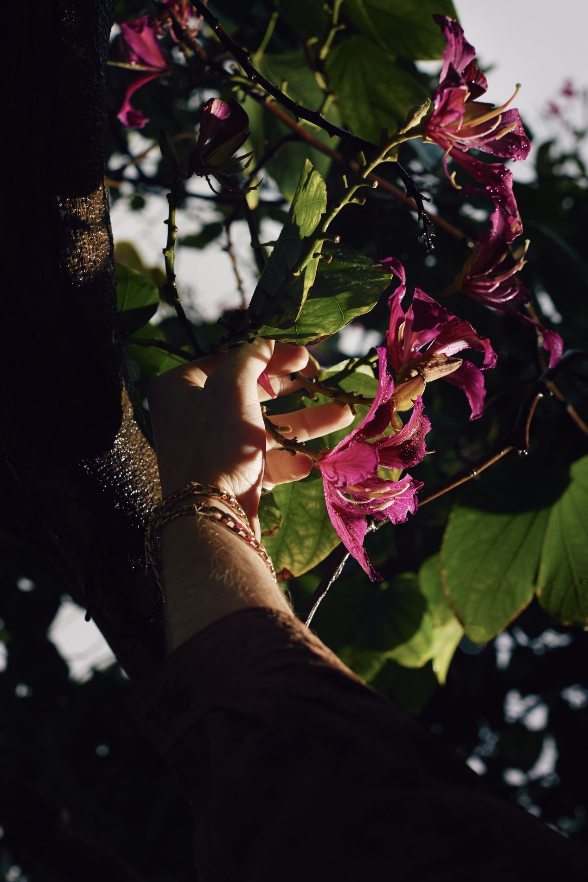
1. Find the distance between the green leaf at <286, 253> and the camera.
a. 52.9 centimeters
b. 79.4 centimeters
a. 52.9 centimeters
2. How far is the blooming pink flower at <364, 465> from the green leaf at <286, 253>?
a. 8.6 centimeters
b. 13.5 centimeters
b. 13.5 centimeters
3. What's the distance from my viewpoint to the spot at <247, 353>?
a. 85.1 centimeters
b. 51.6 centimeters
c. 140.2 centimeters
b. 51.6 centimeters
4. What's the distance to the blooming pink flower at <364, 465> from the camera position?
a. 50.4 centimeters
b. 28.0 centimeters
a. 50.4 centimeters
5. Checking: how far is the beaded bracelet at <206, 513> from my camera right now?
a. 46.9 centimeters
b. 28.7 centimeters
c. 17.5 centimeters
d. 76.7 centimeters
a. 46.9 centimeters
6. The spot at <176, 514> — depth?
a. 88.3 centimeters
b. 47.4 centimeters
b. 47.4 centimeters
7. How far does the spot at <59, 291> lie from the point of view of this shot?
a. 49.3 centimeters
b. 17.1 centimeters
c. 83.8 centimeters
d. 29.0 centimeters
a. 49.3 centimeters
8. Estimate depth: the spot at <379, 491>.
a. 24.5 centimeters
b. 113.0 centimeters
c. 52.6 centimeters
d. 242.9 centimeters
c. 52.6 centimeters
